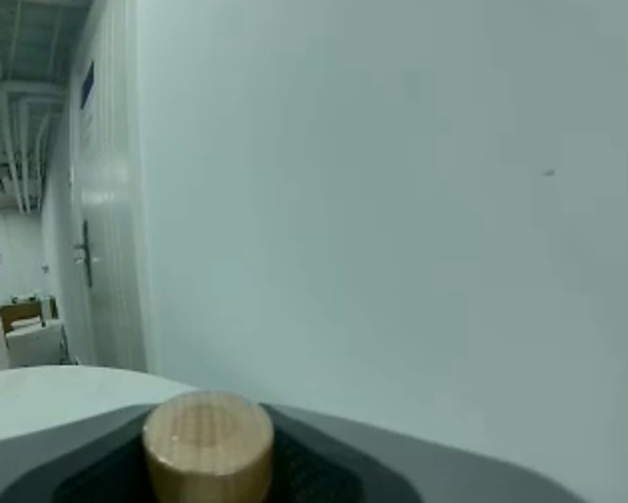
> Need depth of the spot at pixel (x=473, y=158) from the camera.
Close to 14.9 centimetres.
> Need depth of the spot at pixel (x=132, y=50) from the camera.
Close to 39.2 centimetres.
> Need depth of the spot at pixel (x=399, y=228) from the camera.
Close to 17.8 centimetres.
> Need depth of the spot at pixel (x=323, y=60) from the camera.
Close to 19.0 centimetres.
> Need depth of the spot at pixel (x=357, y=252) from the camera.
Close to 19.7 centimetres.
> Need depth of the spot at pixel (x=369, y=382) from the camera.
Close to 20.0 centimetres.
